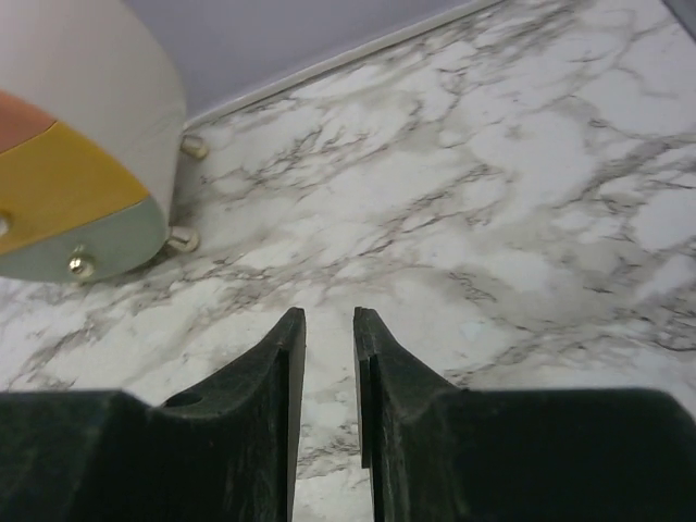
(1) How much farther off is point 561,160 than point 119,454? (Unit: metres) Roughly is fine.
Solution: 0.29 m
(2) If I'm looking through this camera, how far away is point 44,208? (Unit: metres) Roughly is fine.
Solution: 0.33 m
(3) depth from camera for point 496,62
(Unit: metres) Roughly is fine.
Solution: 0.39 m
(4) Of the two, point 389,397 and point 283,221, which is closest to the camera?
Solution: point 389,397
